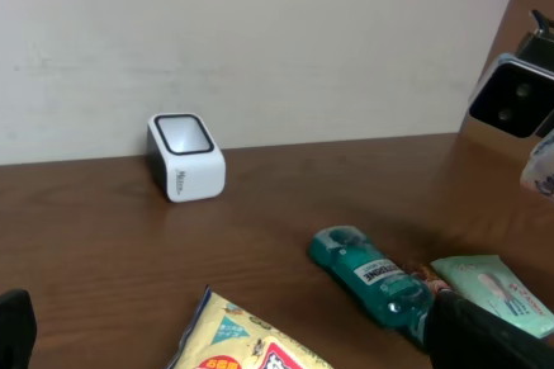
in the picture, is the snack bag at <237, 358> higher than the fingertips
no
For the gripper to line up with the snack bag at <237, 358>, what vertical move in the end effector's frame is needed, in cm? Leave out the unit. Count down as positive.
+17.9
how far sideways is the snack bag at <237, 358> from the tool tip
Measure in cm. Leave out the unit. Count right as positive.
+0.8
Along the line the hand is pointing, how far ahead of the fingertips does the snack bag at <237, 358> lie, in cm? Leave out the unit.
13.3
